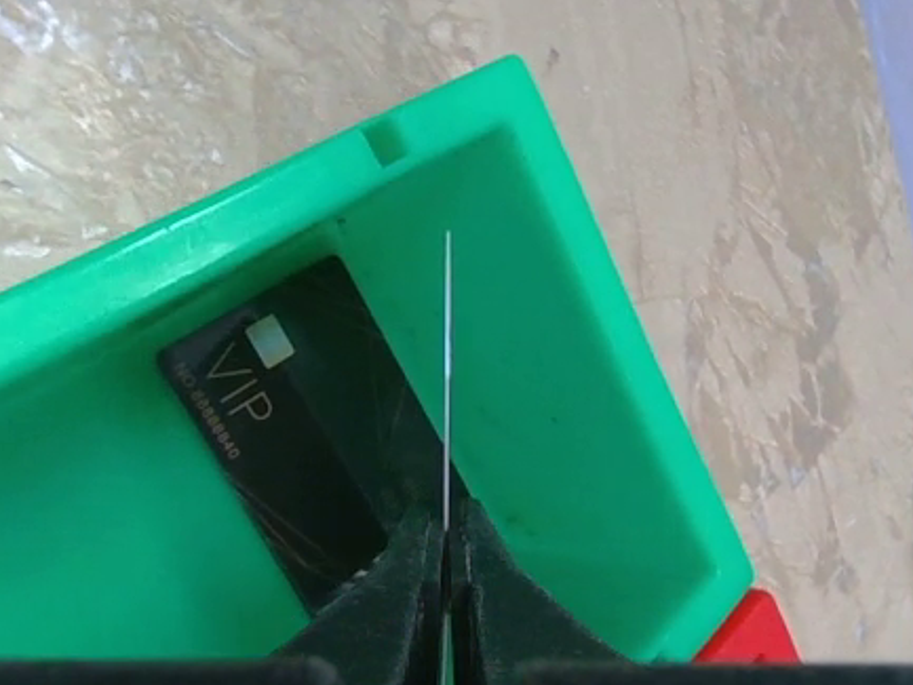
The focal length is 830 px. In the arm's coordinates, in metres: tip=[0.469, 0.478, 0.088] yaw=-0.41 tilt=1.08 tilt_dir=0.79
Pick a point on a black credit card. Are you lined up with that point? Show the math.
Black credit card: pixel (281, 439)
Spot straight below the gripper: (310, 510)
Error right in the image: about -0.008 m
Error up in the image: about 0.016 m
Image right, in the arm's axes = (cos(yaw), sin(yaw)) = (cos(-0.41), sin(-0.41)) = (0.917, -0.399)
Image up, in the arm's axes = (-sin(yaw), cos(yaw)) = (0.399, 0.917)
Move = error right * image right + error up * image up = -0.008 * (0.917, -0.399) + 0.016 * (0.399, 0.917) = (-0.001, 0.018) m
Target = tip + move = (0.469, 0.478) + (-0.001, 0.018) = (0.468, 0.496) m
Distance to move = sqrt((-0.001)^2 + 0.018^2) = 0.018 m
Lined up (within 0.02 m)? 0.018 < 0.02, so yes
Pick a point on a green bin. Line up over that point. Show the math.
Green bin: pixel (39, 481)
Spot straight below the gripper: (310, 510)
Error right in the image: about -0.058 m
Error up in the image: about 0.006 m
Image right, in the arm's axes = (cos(yaw), sin(yaw)) = (cos(-0.41), sin(-0.41)) = (0.917, -0.399)
Image up, in the arm's axes = (-sin(yaw), cos(yaw)) = (0.399, 0.917)
Move = error right * image right + error up * image up = -0.058 * (0.917, -0.399) + 0.006 * (0.399, 0.917) = (-0.051, 0.029) m
Target = tip + move = (0.469, 0.478) + (-0.051, 0.029) = (0.418, 0.507) m
Distance to move = sqrt((-0.051)^2 + 0.029^2) = 0.059 m
Lined up before the move (within 0.02 m)? 0.059 >= 0.02, so no
